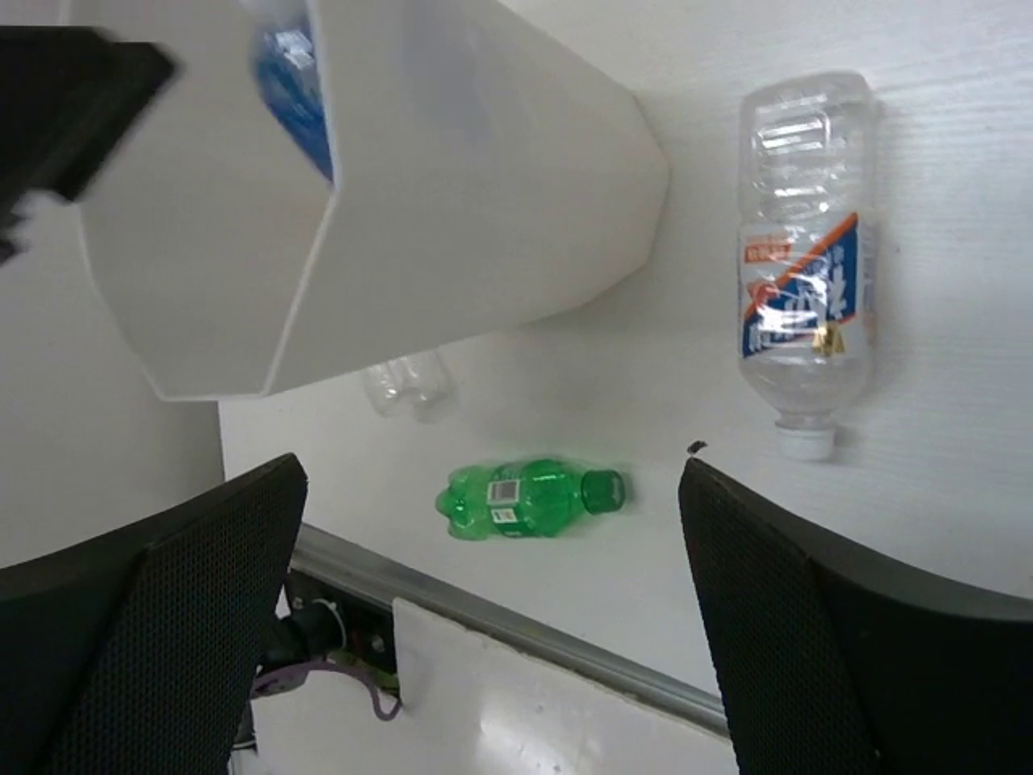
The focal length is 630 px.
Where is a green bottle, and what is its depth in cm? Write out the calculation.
Position in the image: (536, 496)
Edges: (530, 462), (531, 535)
Size in pixels = sqrt((531 - 530)^2 + (535 - 462)^2) = 73 px
Physical size: about 5.3 cm
Distance = focal length * physical size / size in pixels = 630 * 5.3 / 73 = 45.7 cm
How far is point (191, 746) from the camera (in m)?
0.099
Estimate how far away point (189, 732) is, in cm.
9.8
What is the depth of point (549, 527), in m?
0.466
